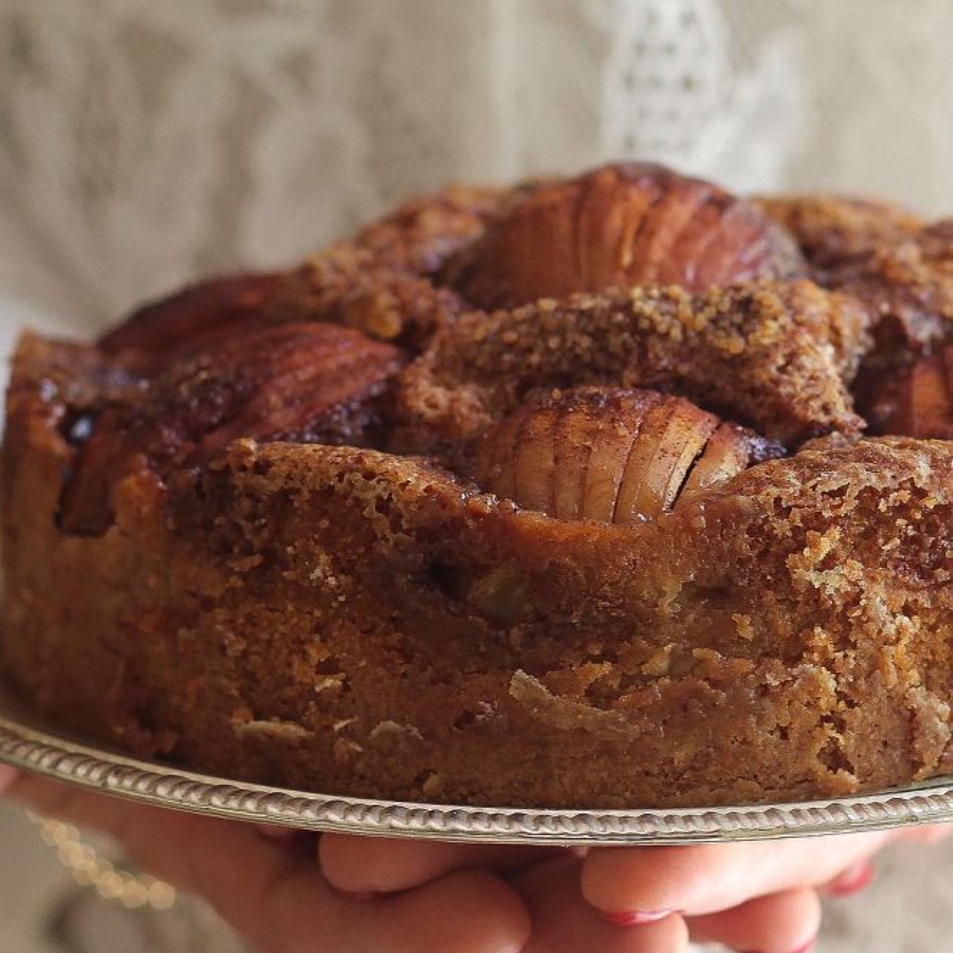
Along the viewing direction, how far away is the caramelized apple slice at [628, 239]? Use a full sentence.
The scene depth at the caramelized apple slice at [628, 239] is 0.424 m.
